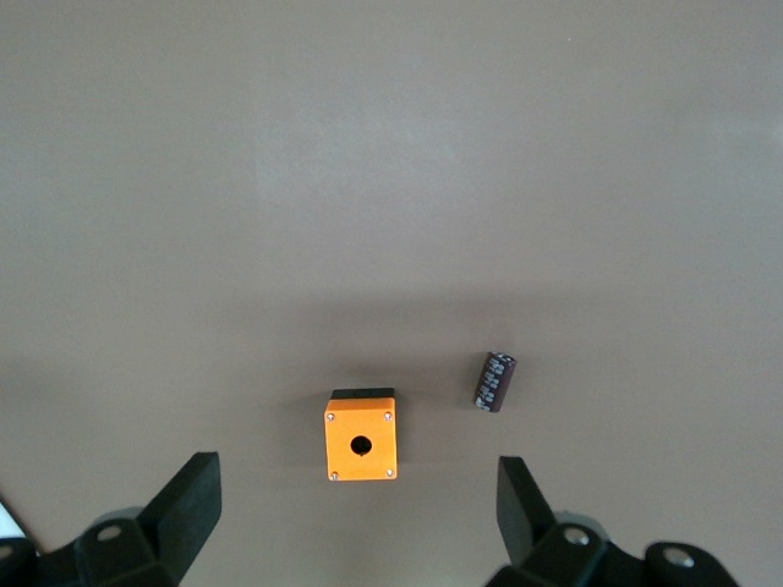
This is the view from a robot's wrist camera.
I want to add a text label beside the dark ridged block at pixel (x=496, y=383) on its side facing the gripper. Should it go to the right or left of the dark ridged block at pixel (x=496, y=383)?
A. left B. right
A
To move the view from the dark ridged block at pixel (x=496, y=383) over to the orange cube at pixel (x=357, y=438), should the frame pan left or right?
A. right B. left
B
